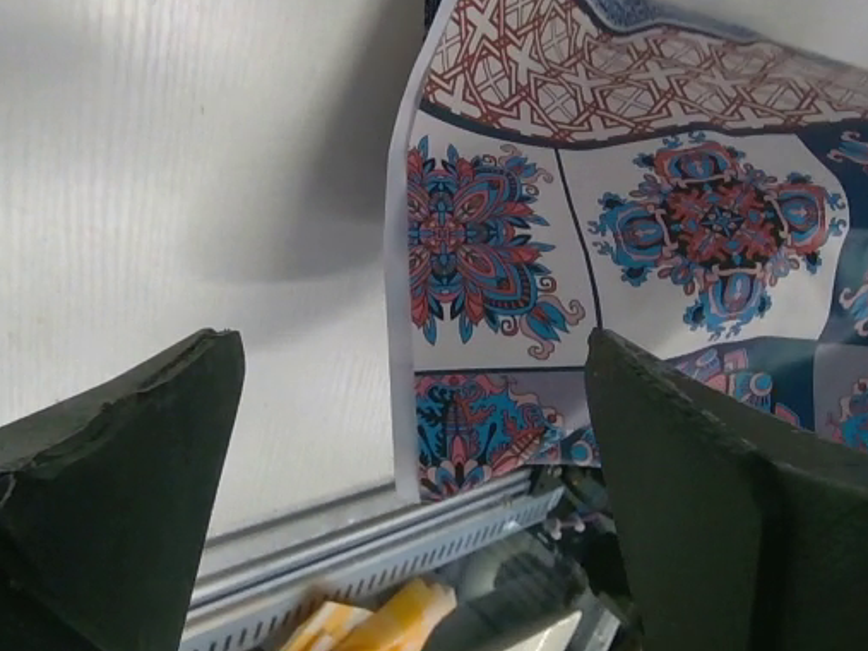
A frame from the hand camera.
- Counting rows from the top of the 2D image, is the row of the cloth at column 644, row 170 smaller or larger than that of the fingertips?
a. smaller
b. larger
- a. smaller
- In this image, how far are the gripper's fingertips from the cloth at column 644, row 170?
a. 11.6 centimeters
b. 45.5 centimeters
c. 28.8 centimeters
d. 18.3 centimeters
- d. 18.3 centimeters
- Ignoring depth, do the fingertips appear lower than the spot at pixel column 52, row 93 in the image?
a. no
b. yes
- b. yes
